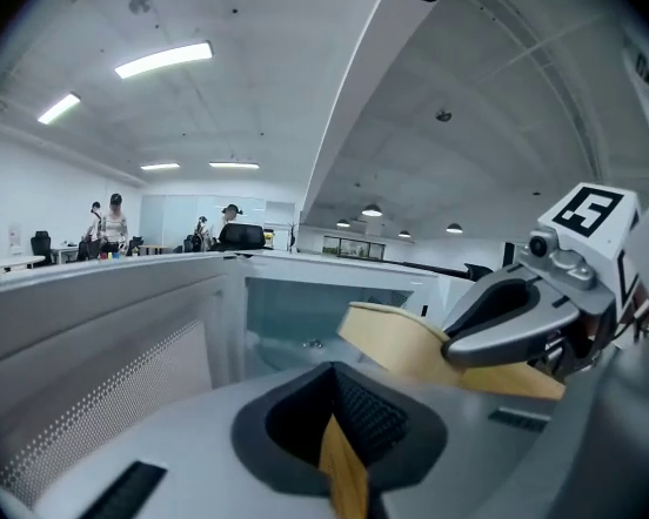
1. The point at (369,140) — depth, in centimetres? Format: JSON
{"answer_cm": 324.0}
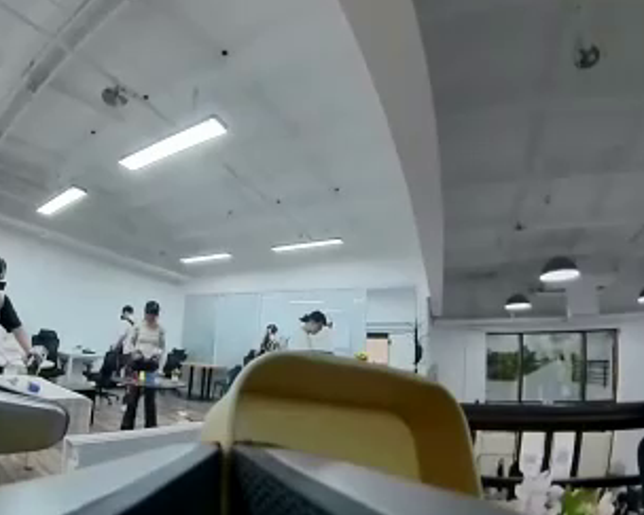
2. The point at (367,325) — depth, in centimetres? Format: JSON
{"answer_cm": 571.2}
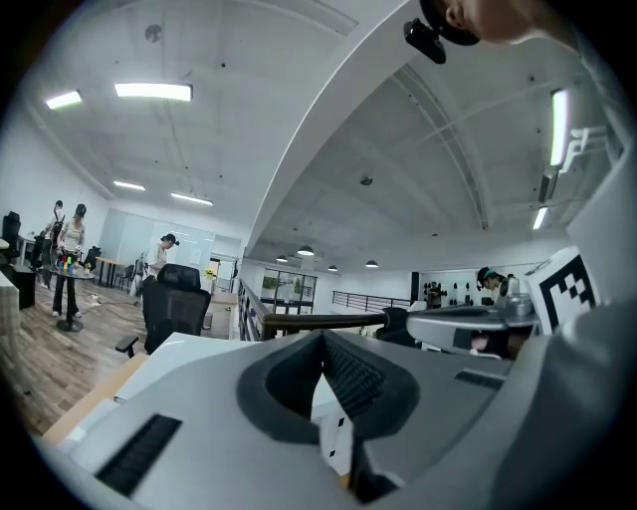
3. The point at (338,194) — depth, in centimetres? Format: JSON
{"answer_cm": 354.1}
